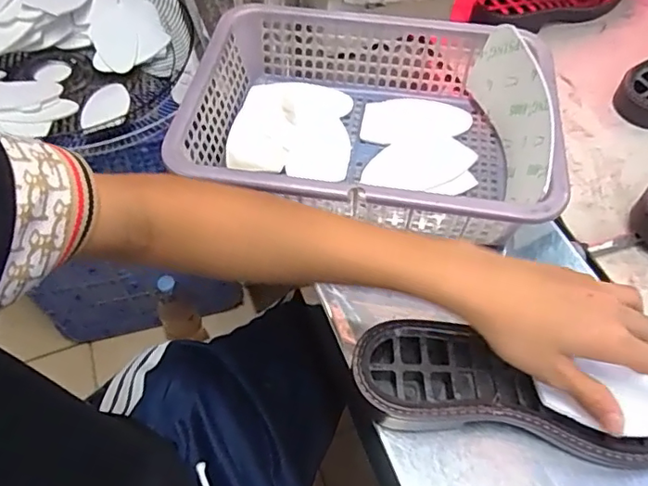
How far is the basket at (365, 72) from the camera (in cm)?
51.7
